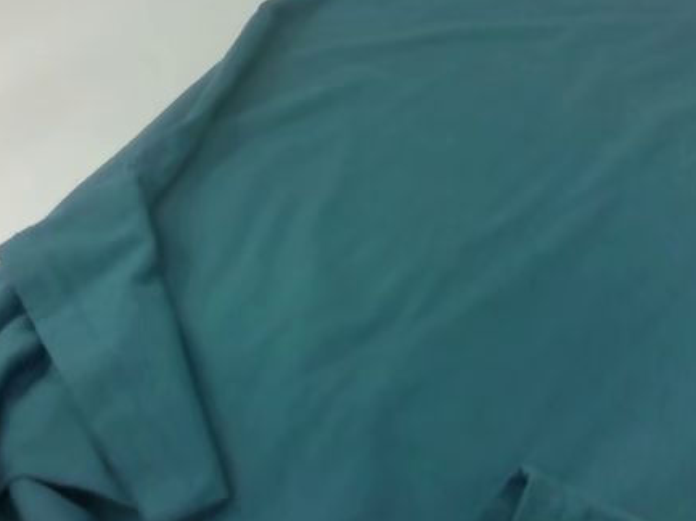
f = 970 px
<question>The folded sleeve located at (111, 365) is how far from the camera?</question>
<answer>Approx. 40.6 centimeters.</answer>
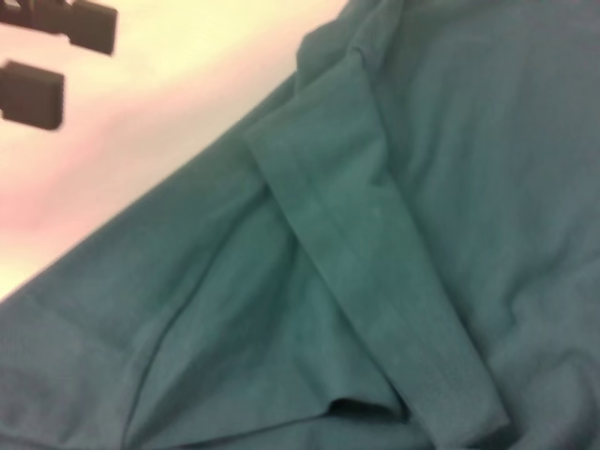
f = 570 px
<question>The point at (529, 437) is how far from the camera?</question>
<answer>Approx. 23.7 centimeters.</answer>
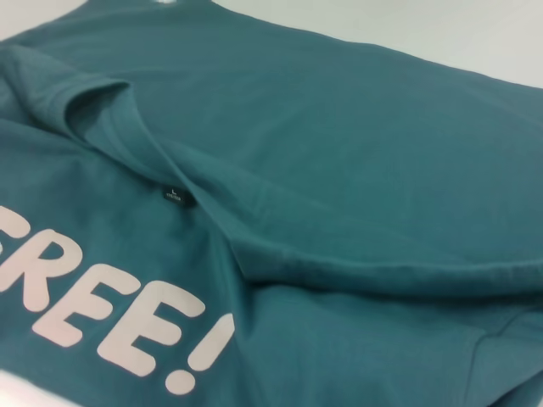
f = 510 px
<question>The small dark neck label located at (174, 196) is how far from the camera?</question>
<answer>Approx. 34.3 centimeters.</answer>
